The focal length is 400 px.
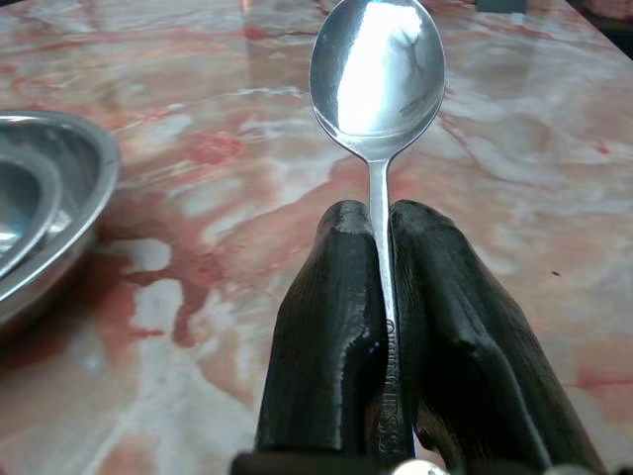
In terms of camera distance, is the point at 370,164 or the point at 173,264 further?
the point at 173,264

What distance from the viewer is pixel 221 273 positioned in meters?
0.178

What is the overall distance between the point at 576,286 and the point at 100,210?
19.5 cm

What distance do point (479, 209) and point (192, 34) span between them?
0.394 meters

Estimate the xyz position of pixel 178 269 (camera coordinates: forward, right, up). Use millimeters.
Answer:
(180, -62, -16)

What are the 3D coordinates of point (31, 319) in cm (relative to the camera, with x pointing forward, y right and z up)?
(14.5, -10.3, -3.1)

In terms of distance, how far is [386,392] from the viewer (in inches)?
2.66

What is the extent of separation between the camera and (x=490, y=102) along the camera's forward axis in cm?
30.7

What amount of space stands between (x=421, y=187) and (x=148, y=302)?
151 millimetres

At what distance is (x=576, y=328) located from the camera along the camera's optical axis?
0.156 m

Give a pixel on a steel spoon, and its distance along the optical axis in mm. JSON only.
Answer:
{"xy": [378, 72], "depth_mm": 119}

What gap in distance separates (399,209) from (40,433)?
13.3 centimetres

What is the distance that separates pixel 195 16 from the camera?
0.513 metres

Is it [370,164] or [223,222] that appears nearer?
[370,164]

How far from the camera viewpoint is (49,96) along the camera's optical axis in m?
0.325

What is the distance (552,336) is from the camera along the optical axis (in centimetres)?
15.3

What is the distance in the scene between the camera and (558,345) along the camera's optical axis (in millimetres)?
150
